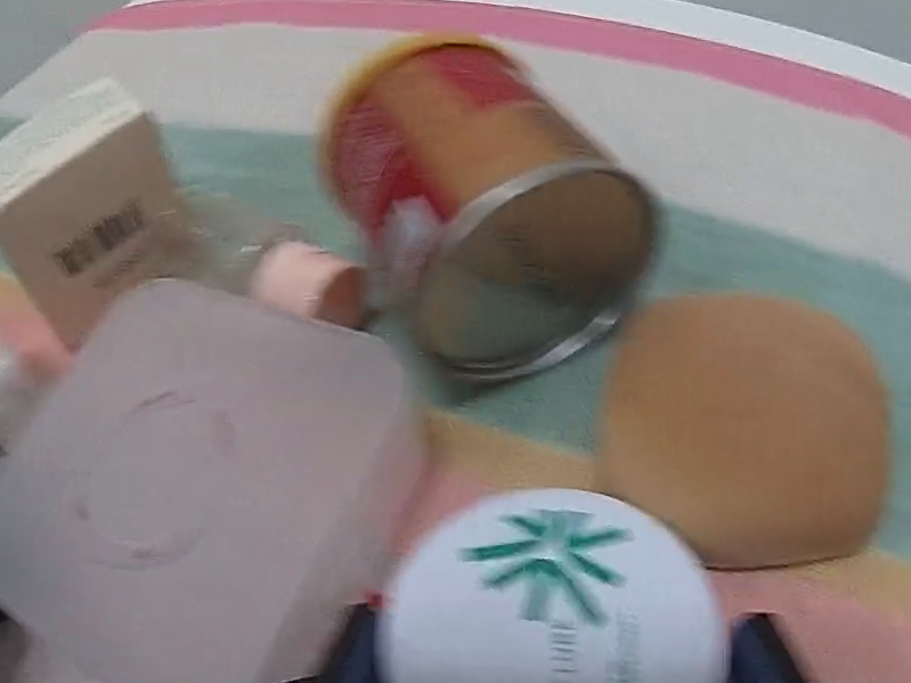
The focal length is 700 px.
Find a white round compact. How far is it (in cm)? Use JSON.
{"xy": [552, 649], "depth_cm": 10.8}
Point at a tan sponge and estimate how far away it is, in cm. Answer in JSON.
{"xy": [740, 432], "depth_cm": 13.2}
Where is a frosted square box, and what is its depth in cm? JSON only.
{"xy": [198, 501], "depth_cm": 11.3}
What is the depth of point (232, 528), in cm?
11.1
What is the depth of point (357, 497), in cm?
11.5
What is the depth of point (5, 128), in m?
0.237
